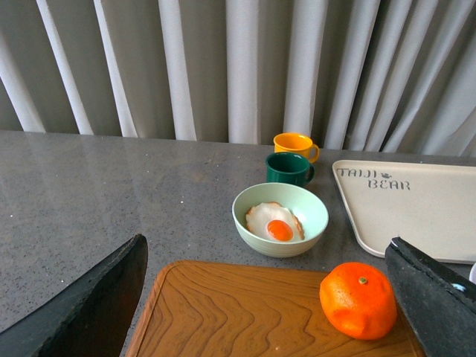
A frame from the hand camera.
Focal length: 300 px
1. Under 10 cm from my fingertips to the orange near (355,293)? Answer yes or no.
no
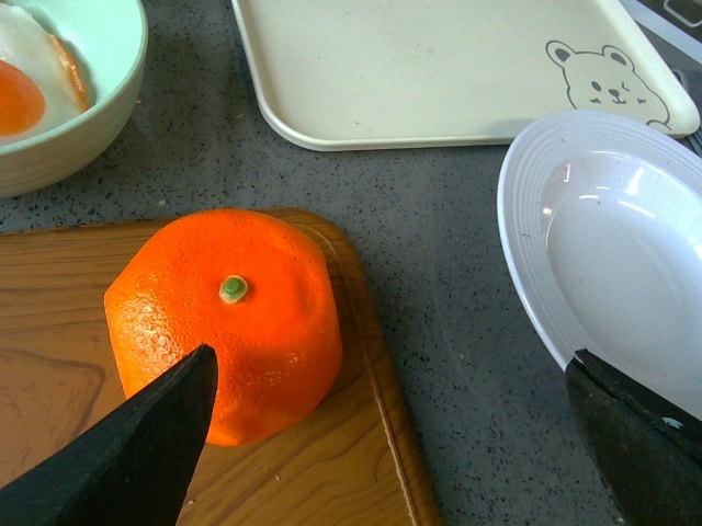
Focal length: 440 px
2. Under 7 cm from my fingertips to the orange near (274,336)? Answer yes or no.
yes
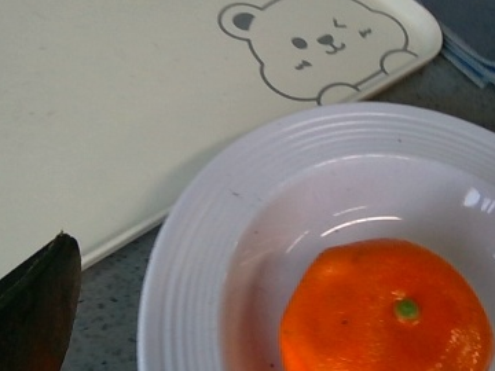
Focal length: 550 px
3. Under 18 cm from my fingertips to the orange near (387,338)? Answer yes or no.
yes
